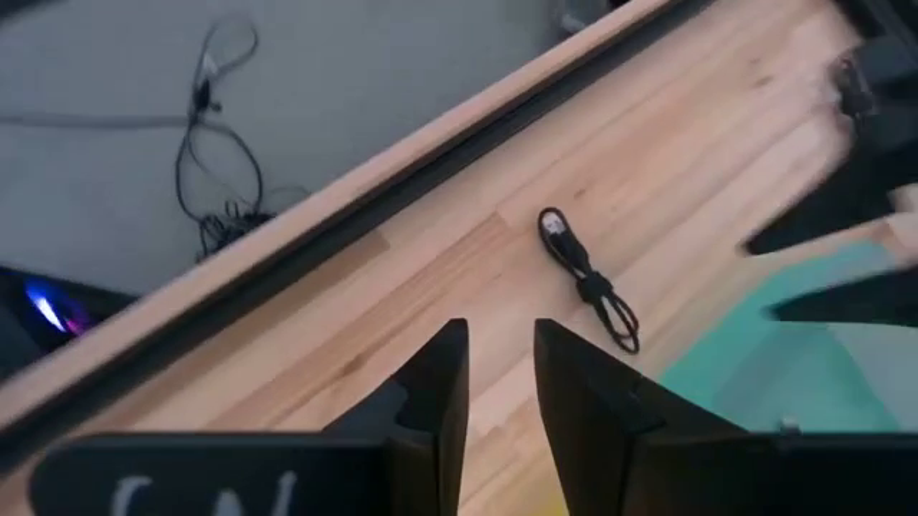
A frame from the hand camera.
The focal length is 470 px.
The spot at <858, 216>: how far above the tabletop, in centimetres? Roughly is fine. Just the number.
13
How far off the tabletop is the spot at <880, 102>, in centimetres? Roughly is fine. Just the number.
16
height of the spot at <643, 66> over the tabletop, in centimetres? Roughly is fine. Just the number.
0
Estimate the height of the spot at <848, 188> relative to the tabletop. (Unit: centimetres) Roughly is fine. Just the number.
14
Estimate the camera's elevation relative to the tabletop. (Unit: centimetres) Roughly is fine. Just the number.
31
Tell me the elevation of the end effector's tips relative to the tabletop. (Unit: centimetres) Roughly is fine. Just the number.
21
